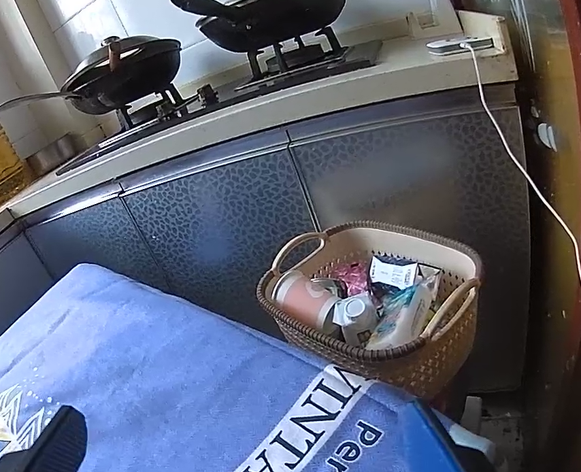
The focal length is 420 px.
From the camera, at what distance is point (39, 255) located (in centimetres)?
98.6

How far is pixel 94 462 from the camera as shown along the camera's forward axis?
0.872 ft

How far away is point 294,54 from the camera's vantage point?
0.823m

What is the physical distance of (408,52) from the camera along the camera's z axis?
67.1 cm

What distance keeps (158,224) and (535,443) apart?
895mm

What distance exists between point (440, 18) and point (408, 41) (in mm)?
102

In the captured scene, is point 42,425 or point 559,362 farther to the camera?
point 559,362

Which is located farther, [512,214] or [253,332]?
[512,214]

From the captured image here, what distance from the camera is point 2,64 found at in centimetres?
114.4

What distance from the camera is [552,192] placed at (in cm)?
53.2

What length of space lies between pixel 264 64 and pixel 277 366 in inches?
31.49

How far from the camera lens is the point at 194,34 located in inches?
44.37

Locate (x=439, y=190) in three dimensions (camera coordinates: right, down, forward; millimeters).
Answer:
(241, -78, 645)

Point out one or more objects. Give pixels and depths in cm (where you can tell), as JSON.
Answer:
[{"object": "pink cup", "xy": [301, 297], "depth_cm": 56.2}, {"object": "small carton", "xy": [357, 315], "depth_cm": 50.3}, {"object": "tan woven basket", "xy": [435, 359], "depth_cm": 44.6}, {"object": "white cable", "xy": [543, 198]}]

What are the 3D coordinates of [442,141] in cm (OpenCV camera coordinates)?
(23.4, -14.8, 60.1)

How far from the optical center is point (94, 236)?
89.6cm

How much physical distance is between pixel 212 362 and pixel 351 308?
239 mm

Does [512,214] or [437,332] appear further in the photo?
[512,214]
